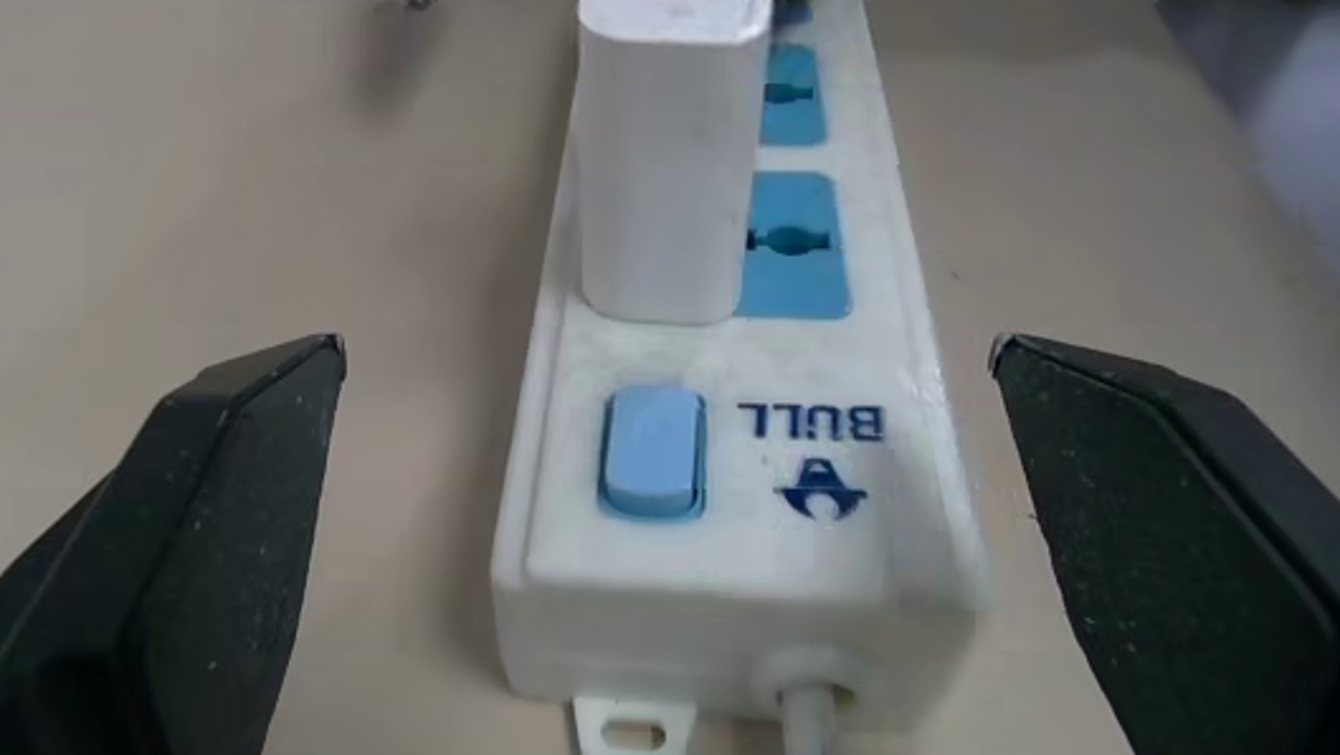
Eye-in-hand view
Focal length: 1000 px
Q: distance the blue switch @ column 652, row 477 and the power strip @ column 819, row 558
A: Around 2.1 centimeters.
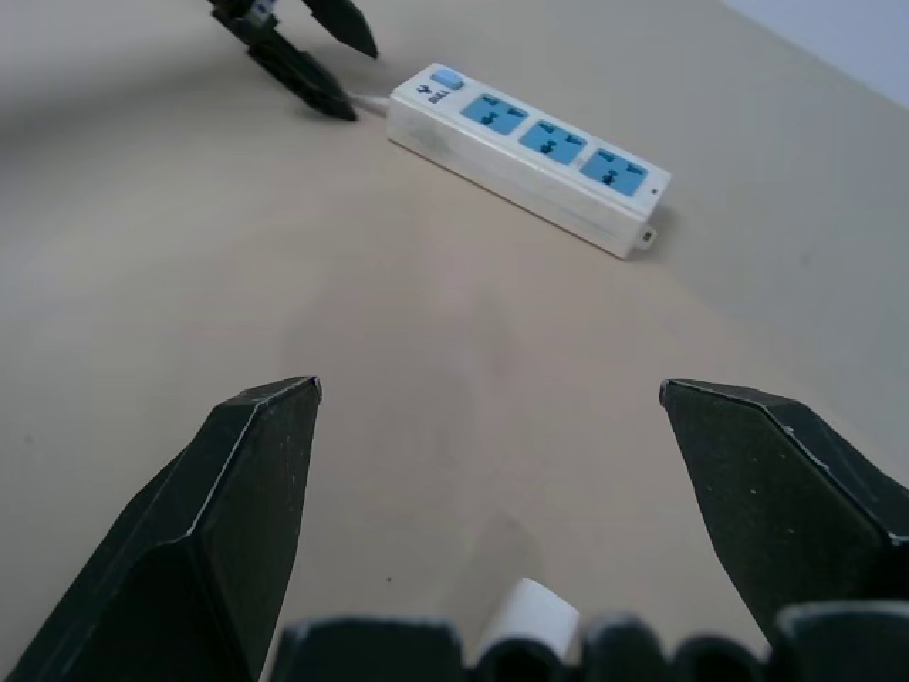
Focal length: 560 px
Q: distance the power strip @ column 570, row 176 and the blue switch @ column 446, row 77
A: Around 11.2 centimeters.
